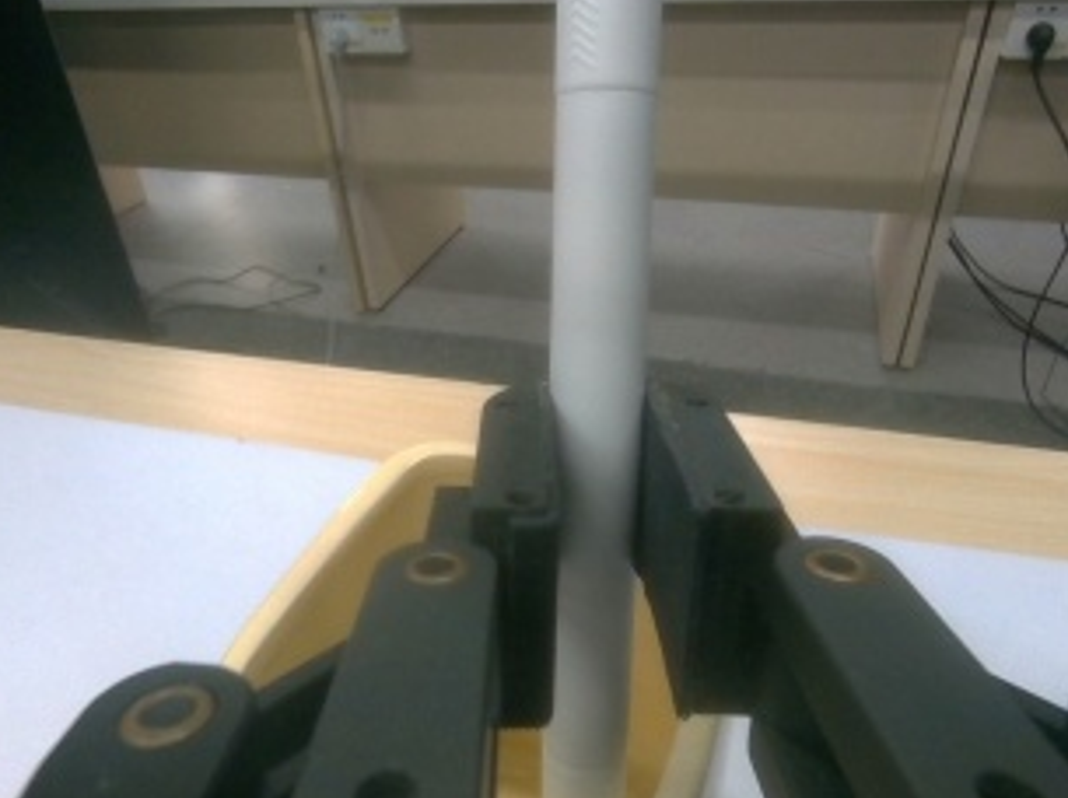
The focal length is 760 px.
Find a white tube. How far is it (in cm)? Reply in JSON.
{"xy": [607, 19], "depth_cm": 8.6}
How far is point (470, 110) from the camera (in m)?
1.423
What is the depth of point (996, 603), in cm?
26.6
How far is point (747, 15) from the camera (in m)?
1.238
